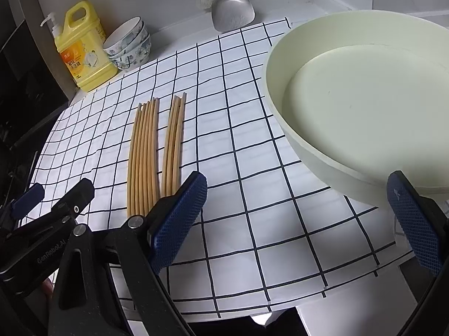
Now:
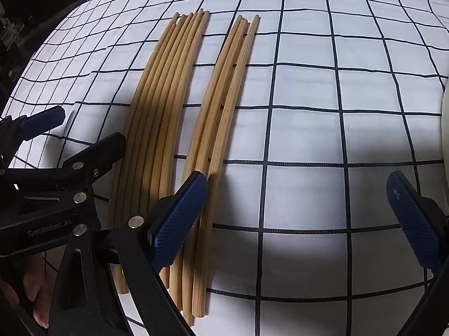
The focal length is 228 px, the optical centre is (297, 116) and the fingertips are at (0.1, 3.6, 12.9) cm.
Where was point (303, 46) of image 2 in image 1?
[210, 101]
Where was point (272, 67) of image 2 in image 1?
[195, 119]
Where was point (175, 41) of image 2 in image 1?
[144, 119]
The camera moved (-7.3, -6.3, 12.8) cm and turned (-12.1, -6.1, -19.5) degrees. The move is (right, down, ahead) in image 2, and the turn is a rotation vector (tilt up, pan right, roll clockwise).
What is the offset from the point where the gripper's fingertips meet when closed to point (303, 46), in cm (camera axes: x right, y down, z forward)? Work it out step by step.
Same point in image 1: (210, 101)
Lens distortion: too large to triangulate
Depth by eye ≈ 18.1 cm
Right of the camera ≈ 0.6 cm
Down from the camera ≈ -5.7 cm
Offset = (right, down, depth) − fingertips = (0.6, -5.7, 18.1) − (0.1, 3.6, 12.9) = (0.5, -9.3, 5.2) cm
Between the fingers? no
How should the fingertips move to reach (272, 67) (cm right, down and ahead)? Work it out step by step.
Same point in image 1: (195, 119)
Lens distortion: too large to triangulate
Depth by eye ≈ 16.8 cm
Right of the camera = (x − centre x) × depth ÷ focal length = (272 − 297) × 16.8 ÷ 228 = -1.8 cm
Down from the camera = (y − centre y) × depth ÷ focal length = (67 − 116) × 16.8 ÷ 228 = -3.6 cm
Offset = (right, down, depth) − fingertips = (-1.8, -3.6, 16.8) − (0.1, 3.6, 12.9) = (-1.9, -7.2, 3.9) cm
Between the fingers? no
